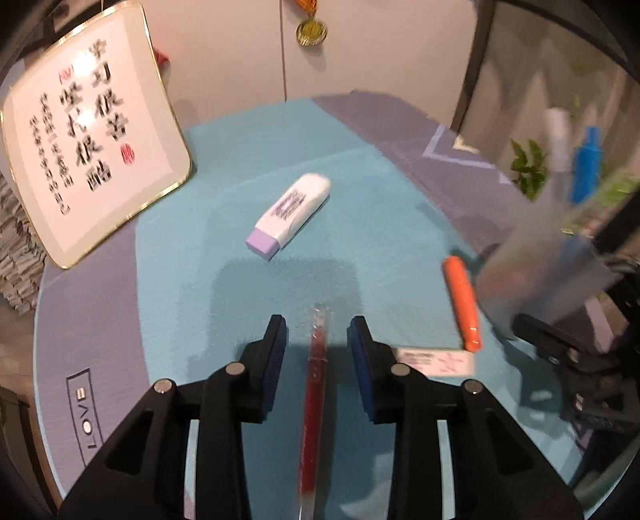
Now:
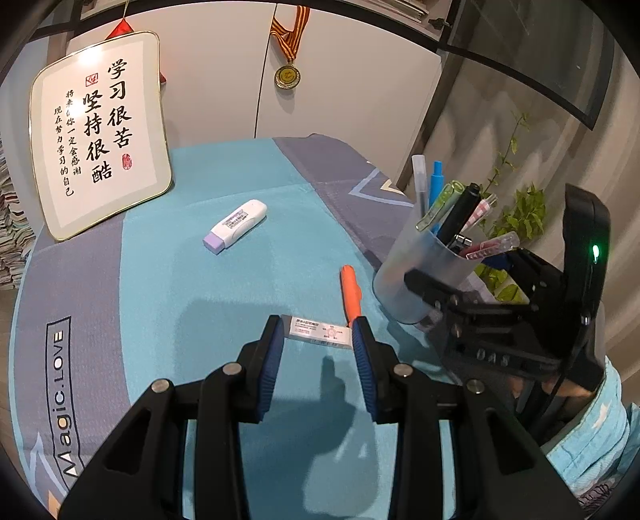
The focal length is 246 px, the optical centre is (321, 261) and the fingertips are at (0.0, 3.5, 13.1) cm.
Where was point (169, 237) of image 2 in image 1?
[198, 242]
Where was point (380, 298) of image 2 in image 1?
[488, 310]
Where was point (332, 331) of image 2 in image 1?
[450, 361]
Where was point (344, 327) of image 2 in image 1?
[461, 351]
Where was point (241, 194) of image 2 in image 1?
[287, 168]
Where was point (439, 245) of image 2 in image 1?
[590, 256]
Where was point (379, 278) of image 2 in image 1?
[486, 276]
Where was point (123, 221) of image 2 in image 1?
[135, 229]
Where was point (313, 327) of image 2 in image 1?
[427, 360]
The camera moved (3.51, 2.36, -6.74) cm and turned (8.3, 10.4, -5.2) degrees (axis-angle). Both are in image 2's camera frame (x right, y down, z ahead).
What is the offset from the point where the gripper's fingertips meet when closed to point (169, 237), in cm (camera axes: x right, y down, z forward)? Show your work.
Match in image 1: (198, 242)
Lens distortion: too large to triangulate
Estimated depth ≈ 22.0 cm
Right of the camera ≈ -15.8 cm
Down from the camera ≈ -2.5 cm
Offset = (right, down, depth) − fingertips = (-15.8, -2.5, 22.0) − (0.0, 3.5, 13.1) = (-15.8, -6.0, 8.9) cm
Would closing now pinch that exact spot? no
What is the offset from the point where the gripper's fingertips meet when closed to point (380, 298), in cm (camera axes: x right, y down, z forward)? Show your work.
Match in image 1: (488, 310)
Lens distortion: too large to triangulate
Estimated depth ≈ 21.7 cm
Right of the camera ≈ 5.4 cm
Down from the camera ≈ 3.4 cm
Offset = (right, down, depth) − fingertips = (5.4, 3.4, 21.7) − (0.0, 3.5, 13.1) = (5.4, -0.1, 8.6) cm
Would closing now pinch that exact spot? no
